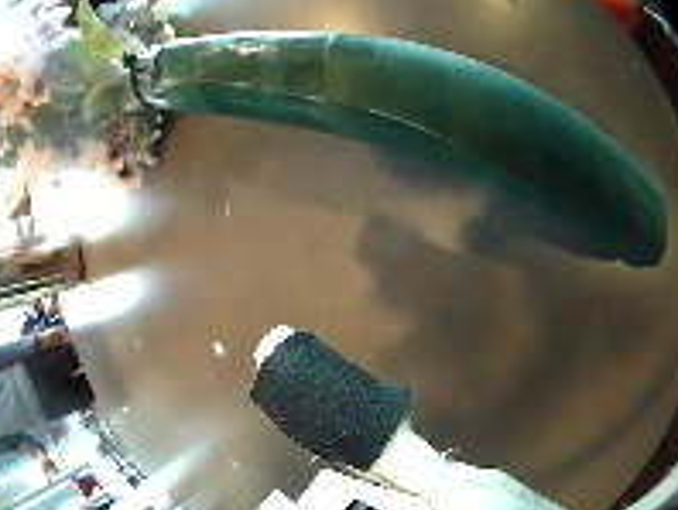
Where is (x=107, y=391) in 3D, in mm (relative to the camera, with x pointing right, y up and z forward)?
(-424, -251, 313)

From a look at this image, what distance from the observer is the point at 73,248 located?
10.05 inches

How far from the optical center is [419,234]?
0.119 metres

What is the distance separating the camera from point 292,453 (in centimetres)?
16.1

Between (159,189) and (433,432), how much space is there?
0.857 ft

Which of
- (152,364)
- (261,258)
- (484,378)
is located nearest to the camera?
(484,378)

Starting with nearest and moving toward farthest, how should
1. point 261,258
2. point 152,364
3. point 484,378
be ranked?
1. point 484,378
2. point 261,258
3. point 152,364

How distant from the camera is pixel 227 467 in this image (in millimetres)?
197

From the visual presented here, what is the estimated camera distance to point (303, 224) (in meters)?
0.139

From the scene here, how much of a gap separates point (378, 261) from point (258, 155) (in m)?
0.091

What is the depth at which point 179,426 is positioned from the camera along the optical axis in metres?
0.219

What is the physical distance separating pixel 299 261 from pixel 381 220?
0.049 m

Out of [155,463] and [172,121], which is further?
[155,463]

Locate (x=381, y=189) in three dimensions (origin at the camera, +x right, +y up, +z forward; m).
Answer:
(0.021, 0.031, 0.123)

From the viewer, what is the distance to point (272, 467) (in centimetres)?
17.1

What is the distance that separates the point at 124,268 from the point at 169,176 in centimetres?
13.0

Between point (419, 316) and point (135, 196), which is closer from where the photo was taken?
point (419, 316)

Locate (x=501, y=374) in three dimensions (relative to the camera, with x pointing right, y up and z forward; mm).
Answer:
(82, -54, 109)

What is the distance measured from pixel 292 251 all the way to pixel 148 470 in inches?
22.65

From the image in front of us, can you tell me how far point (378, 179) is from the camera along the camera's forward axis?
4.84 inches

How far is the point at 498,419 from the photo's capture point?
11.0 centimetres

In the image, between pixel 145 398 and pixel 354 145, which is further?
pixel 145 398

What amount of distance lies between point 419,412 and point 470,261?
0.083 metres
